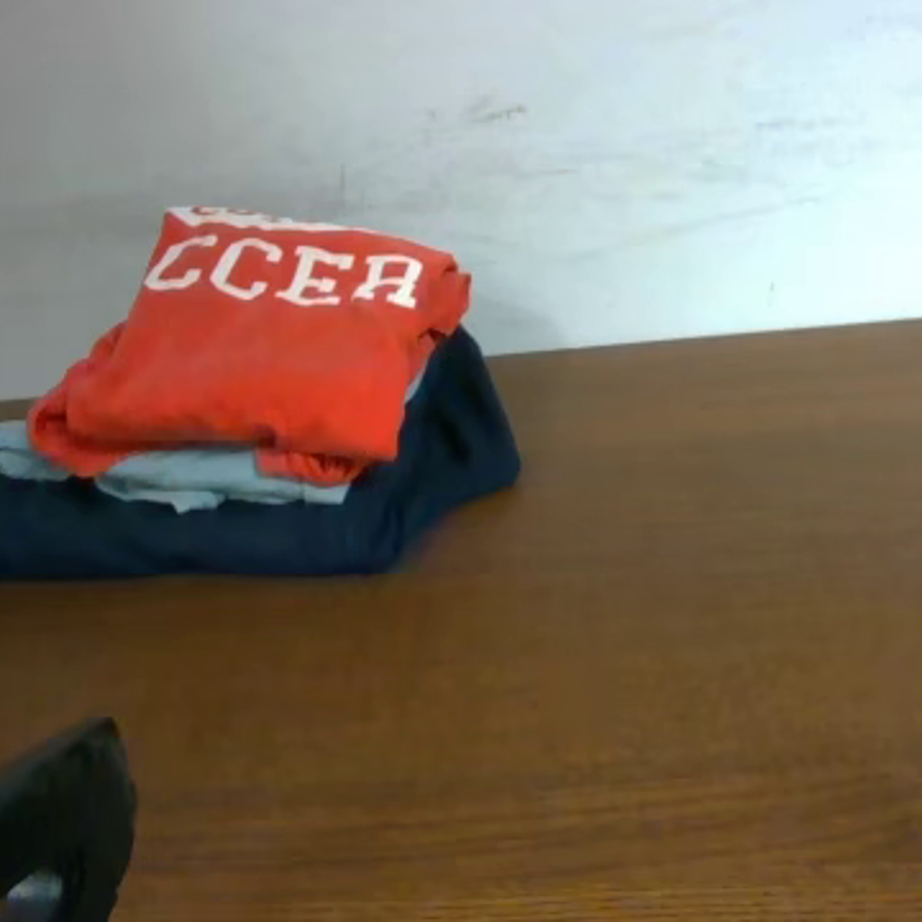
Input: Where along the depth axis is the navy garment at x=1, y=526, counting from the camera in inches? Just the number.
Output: 16.1
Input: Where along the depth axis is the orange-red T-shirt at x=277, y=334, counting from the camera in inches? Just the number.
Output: 16.2
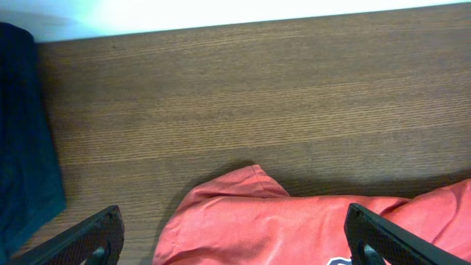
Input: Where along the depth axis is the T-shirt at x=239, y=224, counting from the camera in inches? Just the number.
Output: 8.5
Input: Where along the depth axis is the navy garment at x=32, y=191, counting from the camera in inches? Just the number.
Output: 8.8
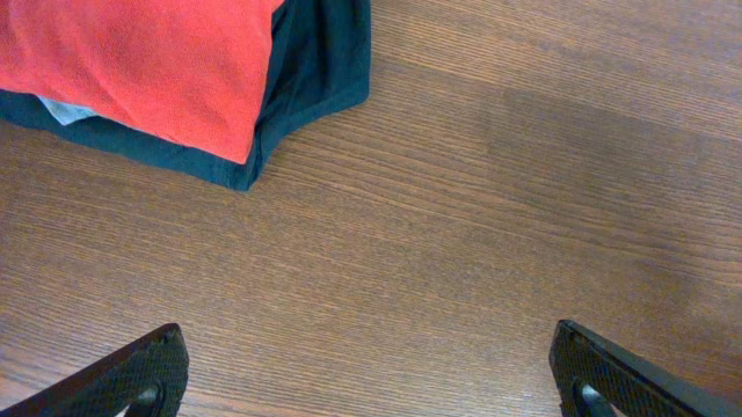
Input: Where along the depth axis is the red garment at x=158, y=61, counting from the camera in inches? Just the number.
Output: 6.3
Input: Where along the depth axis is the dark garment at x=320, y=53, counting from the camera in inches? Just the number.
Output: 9.9
